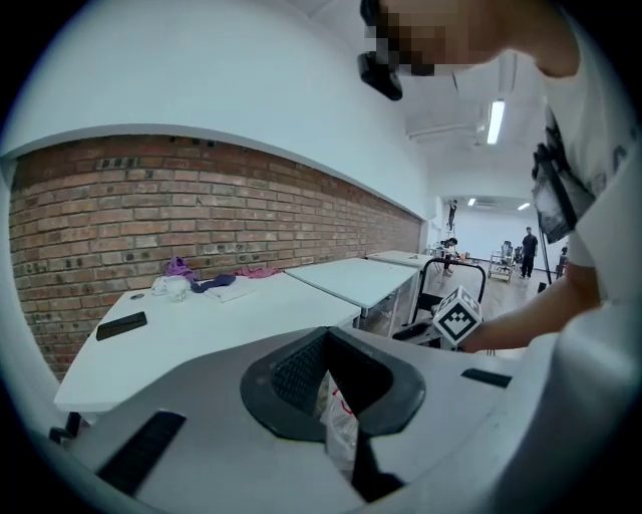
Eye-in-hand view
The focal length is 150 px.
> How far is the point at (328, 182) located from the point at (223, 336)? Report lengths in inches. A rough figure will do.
~45 inches
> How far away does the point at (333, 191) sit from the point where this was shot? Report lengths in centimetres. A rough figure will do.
~115 centimetres
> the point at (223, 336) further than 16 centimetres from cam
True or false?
true
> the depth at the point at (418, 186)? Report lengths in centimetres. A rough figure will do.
~241 centimetres
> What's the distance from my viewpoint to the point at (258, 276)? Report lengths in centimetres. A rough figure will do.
~73 centimetres
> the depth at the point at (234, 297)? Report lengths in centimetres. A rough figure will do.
~50 centimetres
